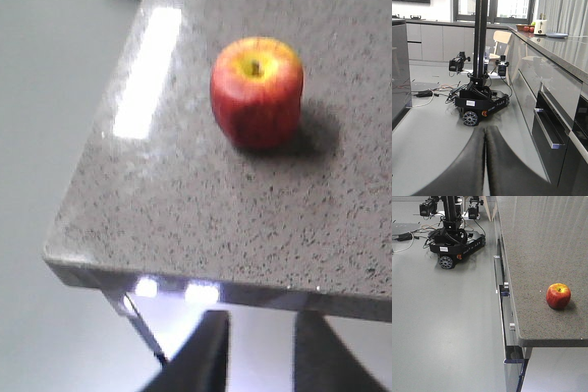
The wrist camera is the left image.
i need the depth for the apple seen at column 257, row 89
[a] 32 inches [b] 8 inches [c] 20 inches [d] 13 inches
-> [d]
